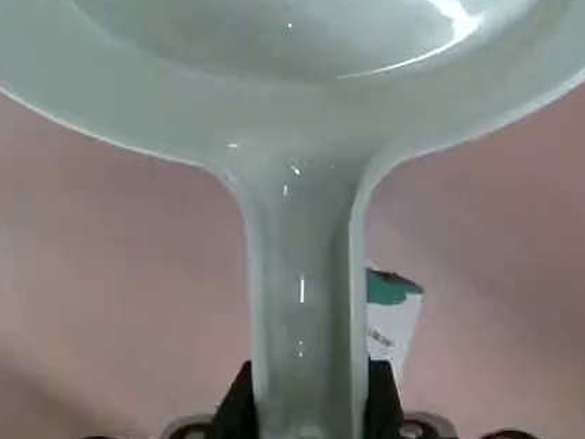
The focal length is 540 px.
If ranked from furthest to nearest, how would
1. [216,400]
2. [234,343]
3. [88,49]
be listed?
[216,400] > [234,343] > [88,49]

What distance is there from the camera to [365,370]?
13.1 cm

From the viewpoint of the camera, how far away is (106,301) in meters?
0.65

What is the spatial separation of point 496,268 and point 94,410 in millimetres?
617

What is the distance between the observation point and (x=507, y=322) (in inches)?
18.41

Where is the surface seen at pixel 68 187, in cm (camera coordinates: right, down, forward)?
(-22.3, -3.3, 56.7)

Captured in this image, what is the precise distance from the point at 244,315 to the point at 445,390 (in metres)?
0.22

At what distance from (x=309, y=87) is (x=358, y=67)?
0.056 ft

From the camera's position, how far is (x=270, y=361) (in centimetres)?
13.3

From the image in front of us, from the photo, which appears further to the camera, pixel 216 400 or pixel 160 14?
pixel 216 400

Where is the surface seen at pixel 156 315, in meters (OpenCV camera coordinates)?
(-0.151, 0.108, 0.633)

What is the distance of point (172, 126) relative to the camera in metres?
0.15

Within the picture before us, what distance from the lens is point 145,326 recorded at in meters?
0.65

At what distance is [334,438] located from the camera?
13.1 cm

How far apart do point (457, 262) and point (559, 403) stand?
0.19 meters

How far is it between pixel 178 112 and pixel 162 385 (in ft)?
2.02

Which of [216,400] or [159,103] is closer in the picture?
[159,103]

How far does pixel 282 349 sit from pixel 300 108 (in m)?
0.07

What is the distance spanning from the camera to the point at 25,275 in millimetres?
677

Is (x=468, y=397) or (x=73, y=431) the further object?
(x=73, y=431)

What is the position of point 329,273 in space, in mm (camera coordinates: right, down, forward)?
(9, 13, 132)

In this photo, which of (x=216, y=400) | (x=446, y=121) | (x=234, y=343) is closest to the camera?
(x=446, y=121)

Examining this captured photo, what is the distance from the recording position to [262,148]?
14.1cm
